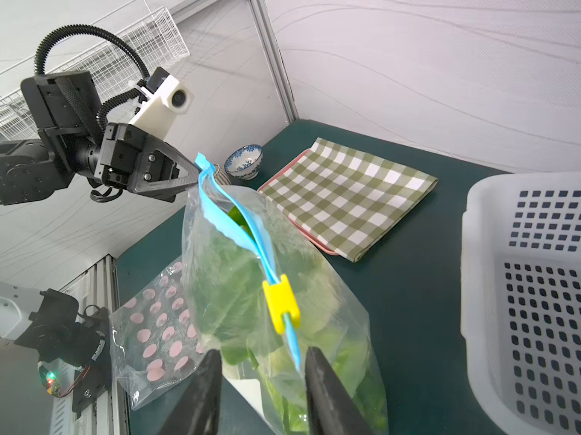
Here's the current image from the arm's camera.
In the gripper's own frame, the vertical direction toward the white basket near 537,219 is down.
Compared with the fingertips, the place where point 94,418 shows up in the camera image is lower.
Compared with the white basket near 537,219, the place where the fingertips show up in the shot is lower.
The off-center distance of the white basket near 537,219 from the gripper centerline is 33.3 cm to the right.
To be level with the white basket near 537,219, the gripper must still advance 21.1 cm.
